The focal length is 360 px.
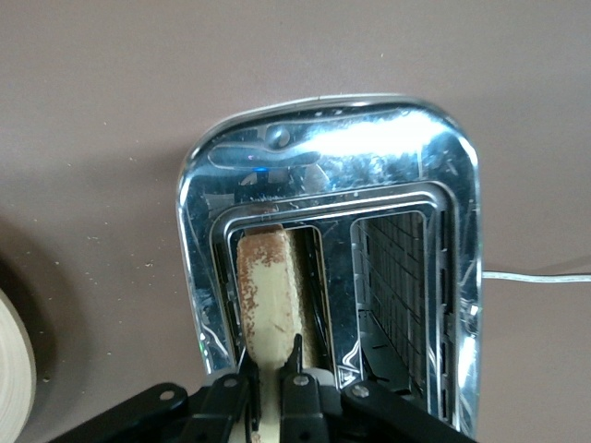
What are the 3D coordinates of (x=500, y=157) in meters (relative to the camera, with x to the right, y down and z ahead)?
(0.205, -0.066, 0.359)

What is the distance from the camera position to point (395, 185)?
166mm

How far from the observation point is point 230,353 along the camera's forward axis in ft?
0.611

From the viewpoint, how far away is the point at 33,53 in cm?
30.0

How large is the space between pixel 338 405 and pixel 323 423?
2.3 cm

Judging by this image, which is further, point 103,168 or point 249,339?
point 103,168

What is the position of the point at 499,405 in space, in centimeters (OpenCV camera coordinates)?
(25.1, 22.8, 44.1)

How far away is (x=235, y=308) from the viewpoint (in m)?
0.179

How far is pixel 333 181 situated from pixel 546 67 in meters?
0.314

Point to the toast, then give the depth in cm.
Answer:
(266, 299), 14.0 cm

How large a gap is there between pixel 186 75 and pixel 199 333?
233mm

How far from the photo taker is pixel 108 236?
344mm

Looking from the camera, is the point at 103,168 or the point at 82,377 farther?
the point at 82,377

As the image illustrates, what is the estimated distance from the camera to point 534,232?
38.4 cm

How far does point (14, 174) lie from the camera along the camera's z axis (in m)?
0.322

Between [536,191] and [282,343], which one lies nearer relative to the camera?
[282,343]

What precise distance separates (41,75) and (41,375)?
11.87 inches

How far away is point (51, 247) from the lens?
1.120ft
